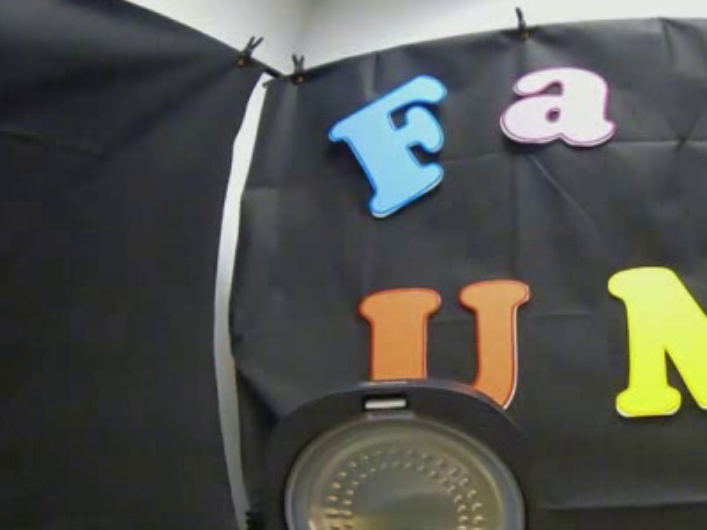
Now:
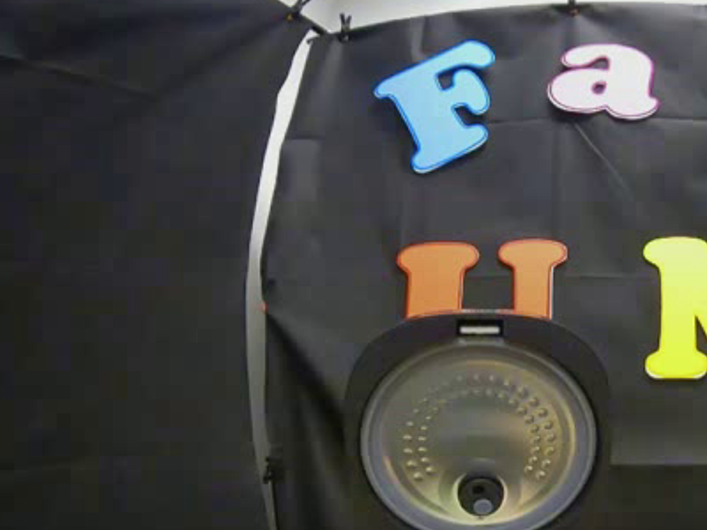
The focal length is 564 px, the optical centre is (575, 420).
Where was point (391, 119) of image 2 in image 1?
[347, 162]
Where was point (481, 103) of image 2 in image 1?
[435, 140]
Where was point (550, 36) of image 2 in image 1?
[502, 64]
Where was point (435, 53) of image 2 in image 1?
[388, 91]
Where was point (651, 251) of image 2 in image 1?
[615, 284]
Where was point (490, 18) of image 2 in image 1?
[441, 49]
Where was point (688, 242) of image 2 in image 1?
[653, 272]
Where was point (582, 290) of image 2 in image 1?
[548, 330]
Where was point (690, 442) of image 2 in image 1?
[667, 480]
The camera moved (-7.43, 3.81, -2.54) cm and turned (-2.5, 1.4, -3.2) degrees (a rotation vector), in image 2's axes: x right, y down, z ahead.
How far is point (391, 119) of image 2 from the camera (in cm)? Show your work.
Match in image 1: (347, 162)
Lens distortion: too large to triangulate
Depth by eye ~ 94.8 cm
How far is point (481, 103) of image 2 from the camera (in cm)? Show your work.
Match in image 1: (435, 140)
Lens distortion: too large to triangulate
Depth by eye ~ 93.7 cm
